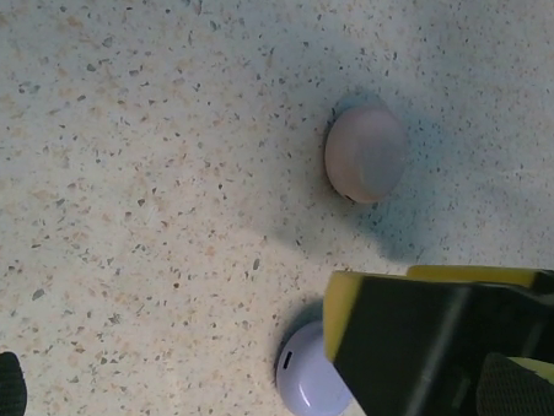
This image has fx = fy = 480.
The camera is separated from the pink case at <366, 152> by 9 inches.
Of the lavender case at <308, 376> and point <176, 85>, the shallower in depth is point <176, 85>.
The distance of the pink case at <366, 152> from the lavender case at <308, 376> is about 4 inches.
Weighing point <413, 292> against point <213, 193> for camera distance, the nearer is point <413, 292>.
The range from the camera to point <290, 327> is 9 inches.
